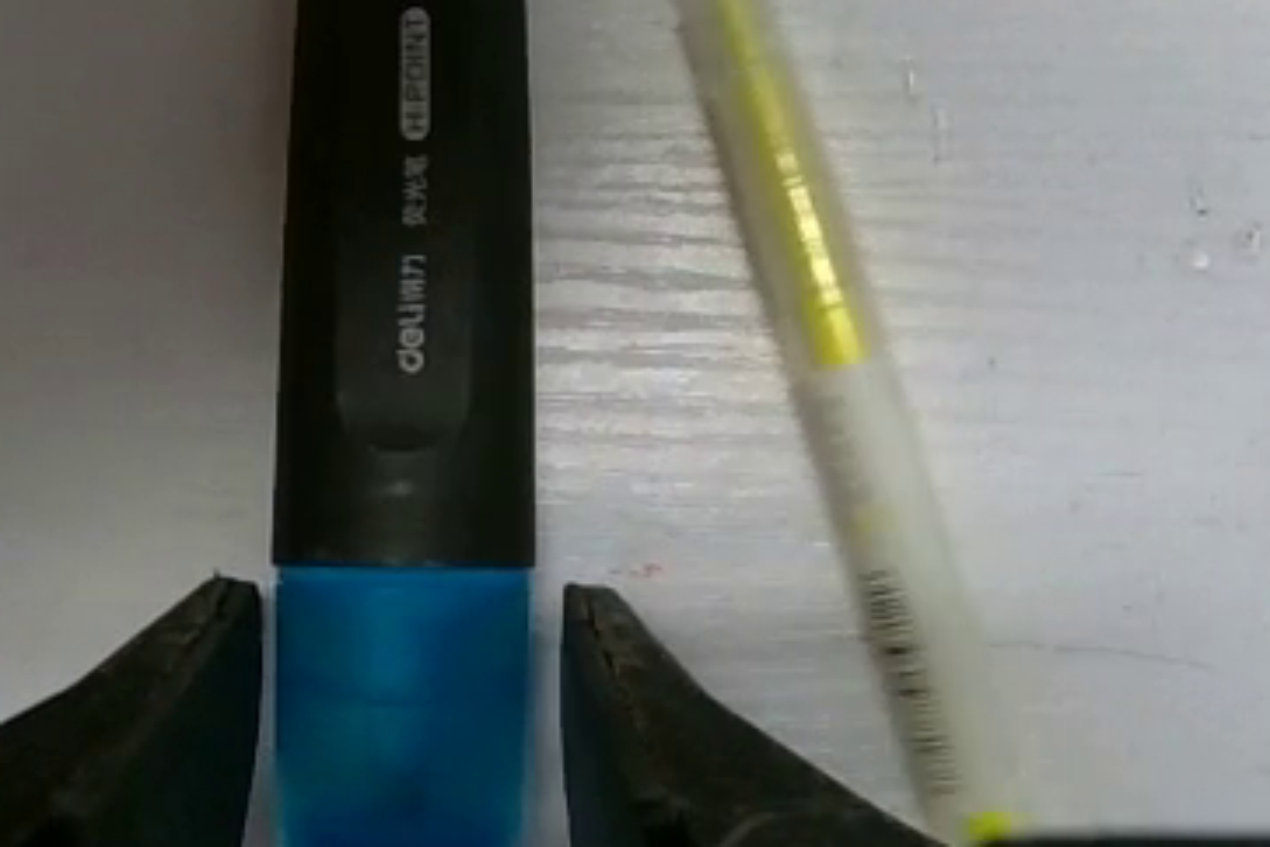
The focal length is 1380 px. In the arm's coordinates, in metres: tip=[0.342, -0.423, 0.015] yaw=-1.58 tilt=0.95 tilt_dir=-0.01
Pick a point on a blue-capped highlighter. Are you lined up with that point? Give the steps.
Blue-capped highlighter: at (404, 362)
Where the gripper would land if it went straight down: (403, 615)
Error right in the image ≈ 0.001 m
Error up in the image ≈ 0.026 m
Image right, in the arm's axes = (cos(yaw), sin(yaw)) = (cos(-1.58), sin(-1.58)) = (-0.009, -1.000)
Image up, in the arm's axes = (-sin(yaw), cos(yaw)) = (1.000, -0.009)
Move = error right × image right + error up × image up = 0.001 × (-0.009, -1.000) + 0.026 × (1.000, -0.009) = (0.026, -0.001) m
Target = tip + move = (0.342, -0.423) + (0.026, -0.001) = (0.368, -0.424) m
Distance to move = √(0.026² + (-0.001)²) = 0.026 m
Lined up (within 0.02 m)? 0.026 ≥ 0.02, so no
